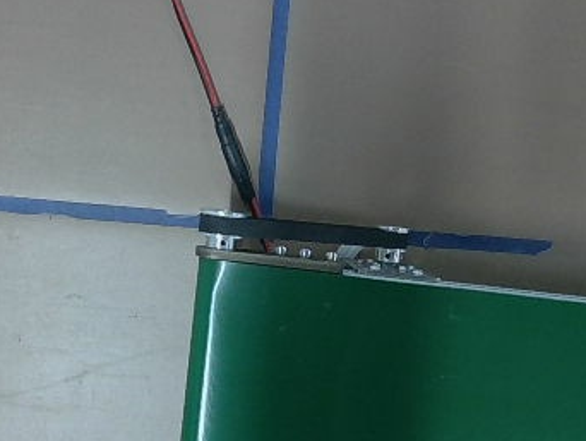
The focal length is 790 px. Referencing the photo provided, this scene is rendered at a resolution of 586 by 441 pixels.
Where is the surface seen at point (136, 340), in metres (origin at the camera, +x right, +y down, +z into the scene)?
(-0.101, 0.078, 0.507)

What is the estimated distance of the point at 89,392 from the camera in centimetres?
50.7

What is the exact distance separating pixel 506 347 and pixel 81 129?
11.28 inches

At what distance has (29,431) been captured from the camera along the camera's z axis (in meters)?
0.506

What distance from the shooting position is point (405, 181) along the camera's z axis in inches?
20.09

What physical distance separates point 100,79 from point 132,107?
0.026m

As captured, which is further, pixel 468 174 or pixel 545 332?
pixel 468 174

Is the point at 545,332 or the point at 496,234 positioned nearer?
the point at 545,332

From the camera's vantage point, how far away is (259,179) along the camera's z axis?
50.4cm

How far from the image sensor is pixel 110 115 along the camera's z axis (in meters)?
0.498

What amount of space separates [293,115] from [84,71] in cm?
13.2

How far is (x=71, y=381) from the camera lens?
1.660ft

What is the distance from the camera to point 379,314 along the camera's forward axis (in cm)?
43.8

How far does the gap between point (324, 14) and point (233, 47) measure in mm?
59

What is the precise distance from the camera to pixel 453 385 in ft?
1.453

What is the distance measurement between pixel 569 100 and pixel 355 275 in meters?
0.191

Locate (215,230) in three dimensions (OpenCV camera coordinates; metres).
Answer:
(-0.043, 0.006, 0.435)

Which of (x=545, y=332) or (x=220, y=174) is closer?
(x=545, y=332)

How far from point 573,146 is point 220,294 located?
24.8 centimetres

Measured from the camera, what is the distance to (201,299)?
435 mm

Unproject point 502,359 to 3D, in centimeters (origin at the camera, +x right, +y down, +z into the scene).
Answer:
(11.7, 7.8, 44.4)
